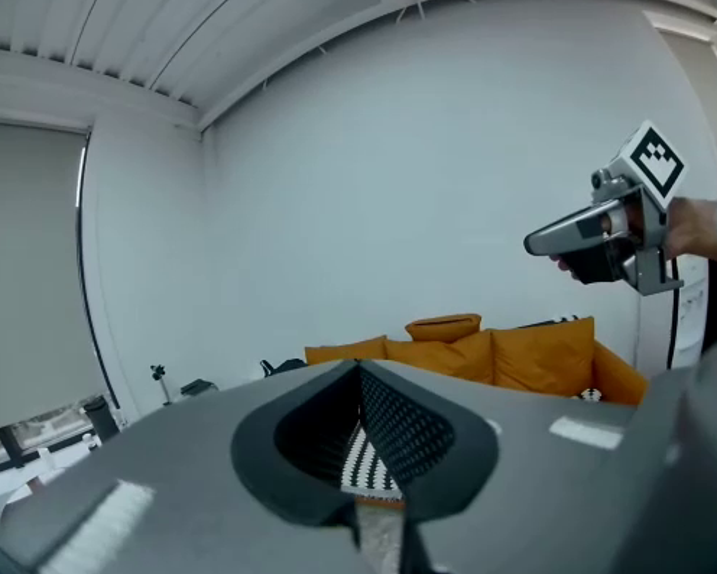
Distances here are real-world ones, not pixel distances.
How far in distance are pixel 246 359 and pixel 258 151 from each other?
181.2 cm

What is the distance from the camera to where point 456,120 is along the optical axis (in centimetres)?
94.8

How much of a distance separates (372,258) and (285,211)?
72.6cm

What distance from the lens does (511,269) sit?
1008mm

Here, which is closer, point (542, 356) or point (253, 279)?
point (542, 356)

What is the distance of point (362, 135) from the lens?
115.6 centimetres

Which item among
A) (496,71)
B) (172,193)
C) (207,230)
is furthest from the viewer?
(207,230)

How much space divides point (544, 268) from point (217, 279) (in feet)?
7.871

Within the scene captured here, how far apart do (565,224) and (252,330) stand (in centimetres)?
200.1

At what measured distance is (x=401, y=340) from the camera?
1293mm

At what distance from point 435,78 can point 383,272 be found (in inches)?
49.32

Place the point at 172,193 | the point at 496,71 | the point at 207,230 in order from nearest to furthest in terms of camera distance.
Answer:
1. the point at 496,71
2. the point at 172,193
3. the point at 207,230

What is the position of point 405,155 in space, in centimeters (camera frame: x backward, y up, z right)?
(-109.3, 75.2, 27.0)

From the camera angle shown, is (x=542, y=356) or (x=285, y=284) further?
(x=285, y=284)

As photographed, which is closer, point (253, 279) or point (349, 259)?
point (349, 259)

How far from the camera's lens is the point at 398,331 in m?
1.293

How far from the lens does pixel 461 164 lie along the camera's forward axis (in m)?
0.996

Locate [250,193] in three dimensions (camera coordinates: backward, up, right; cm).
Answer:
(-155.0, 73.7, -87.6)

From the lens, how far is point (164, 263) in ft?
4.416

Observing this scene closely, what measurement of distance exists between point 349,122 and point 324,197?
530 millimetres

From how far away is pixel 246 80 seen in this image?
1.186m

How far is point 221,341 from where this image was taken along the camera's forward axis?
172.7 cm

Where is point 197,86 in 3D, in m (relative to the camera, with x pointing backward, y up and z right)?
(-1.179, 1.715, -1.464)
